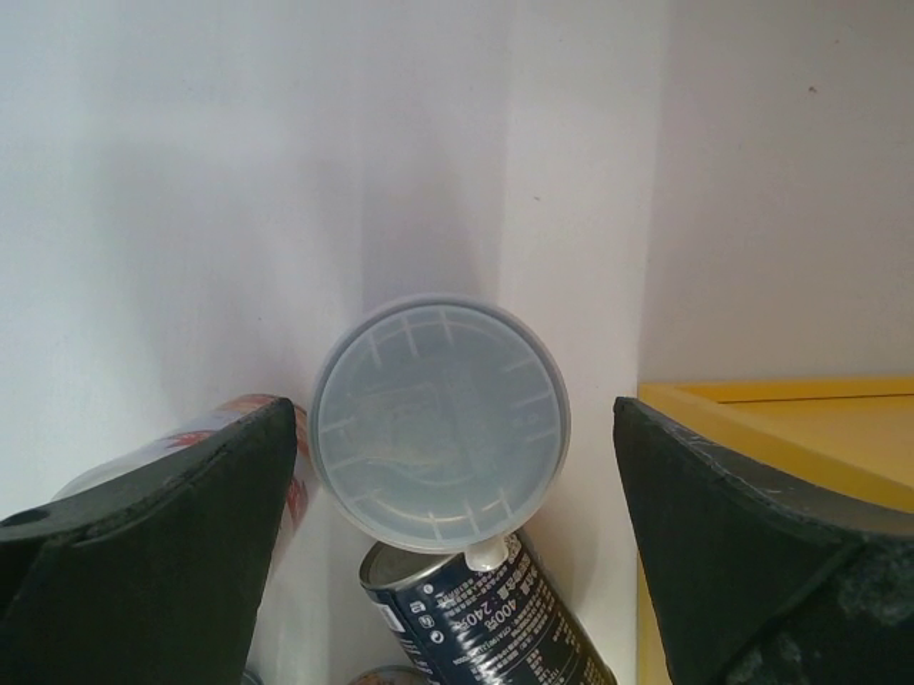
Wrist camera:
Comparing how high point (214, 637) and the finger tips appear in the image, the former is lower.
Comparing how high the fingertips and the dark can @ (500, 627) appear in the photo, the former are higher.
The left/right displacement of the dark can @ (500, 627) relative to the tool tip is 1.7 cm right.
